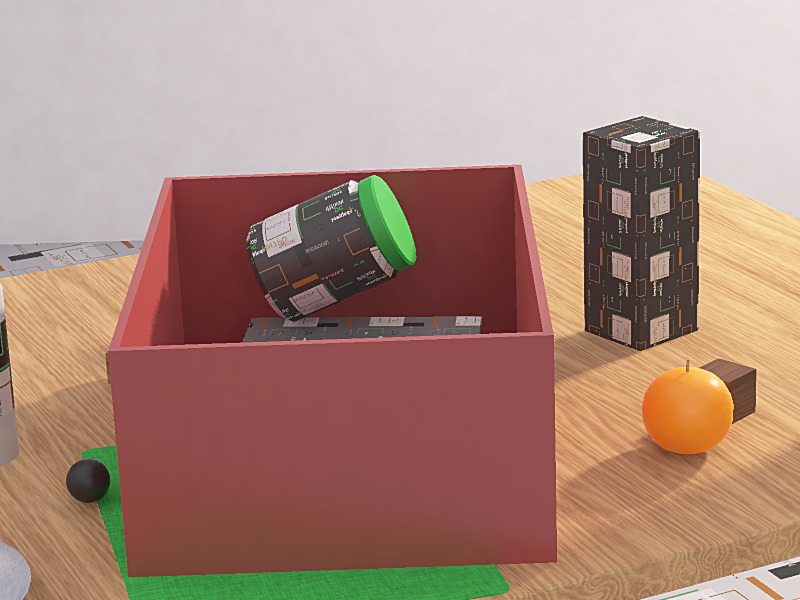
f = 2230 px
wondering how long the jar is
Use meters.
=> 0.13
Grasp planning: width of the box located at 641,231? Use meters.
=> 0.10
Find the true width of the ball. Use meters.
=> 0.03
